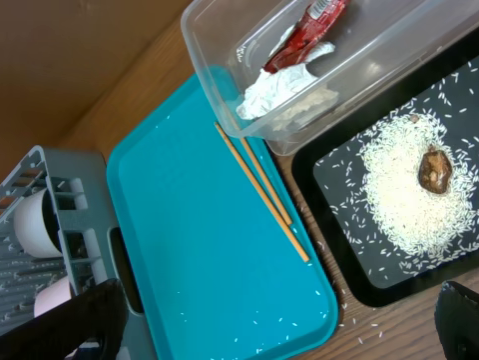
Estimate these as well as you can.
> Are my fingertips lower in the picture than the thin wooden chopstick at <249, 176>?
Yes
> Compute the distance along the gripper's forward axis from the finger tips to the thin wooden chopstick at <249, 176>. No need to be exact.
0.33 metres
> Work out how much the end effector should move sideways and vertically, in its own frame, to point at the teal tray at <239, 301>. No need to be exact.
0.06 metres left; 0.26 metres down
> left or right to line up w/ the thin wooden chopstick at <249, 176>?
Left
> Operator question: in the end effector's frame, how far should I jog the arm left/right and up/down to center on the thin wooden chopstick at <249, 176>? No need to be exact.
0.04 metres left; 0.11 metres down
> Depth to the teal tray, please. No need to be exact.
0.43 metres
